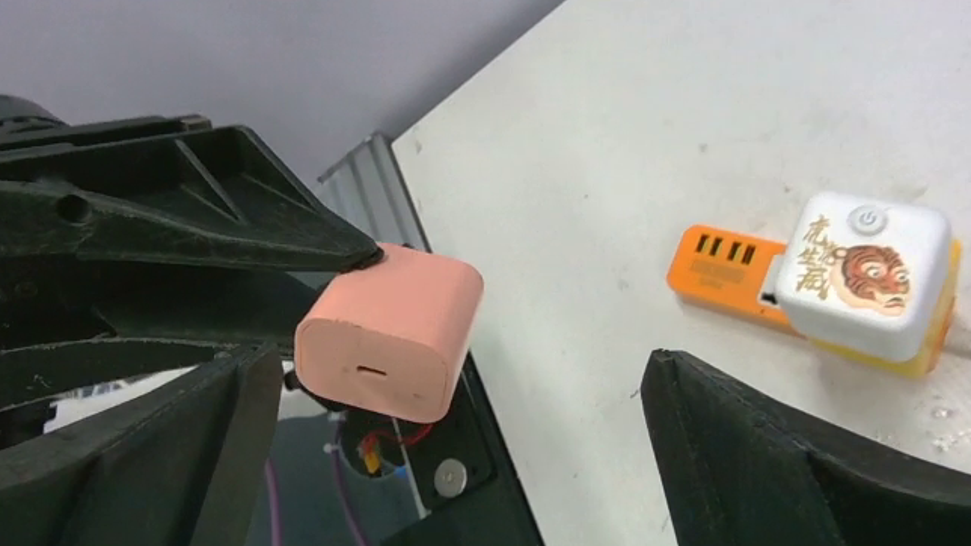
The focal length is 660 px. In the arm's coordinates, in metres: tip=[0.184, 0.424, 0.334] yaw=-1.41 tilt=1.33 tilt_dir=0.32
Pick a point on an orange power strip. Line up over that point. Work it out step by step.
Orange power strip: pixel (721, 264)
Going straight down, the gripper lands at: (756, 483)
Gap right in the image ≈ 0.006 m (measured in the arm's xy plane; from this camera angle, the point appears left of the landing spot)
Gap up in the image ≈ 0.135 m
Image right, in the arm's axes = (cos(yaw), sin(yaw)) = (cos(-1.41), sin(-1.41)) = (0.160, -0.987)
Image up, in the arm's axes = (-sin(yaw), cos(yaw)) = (0.987, 0.160)
Move = gap right * image right + gap up * image up = 0.006 * (0.160, -0.987) + 0.135 * (0.987, 0.160) = (0.134, 0.016) m
Target = tip + move = (0.184, 0.424) + (0.134, 0.016) = (0.318, 0.440) m
Distance to move = sqrt(0.134^2 + 0.016^2) = 0.135 m
Lined up before moving (within 0.02 m)? 0.135 >= 0.02, so no
